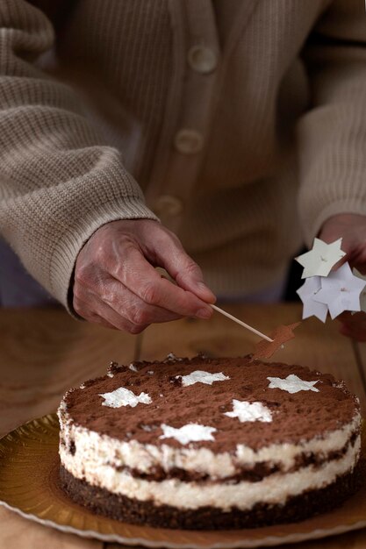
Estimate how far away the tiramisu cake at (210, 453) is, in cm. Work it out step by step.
Opposite edges: (58, 442), (362, 442)
Real size ≈ 22.0 cm
Size in the image = 362 − 58 = 304 px
Focal length ≈ 1400 px
Depth = focal length × real size / size in the image = 1400 × 22.0 / 304 = 101.3 cm
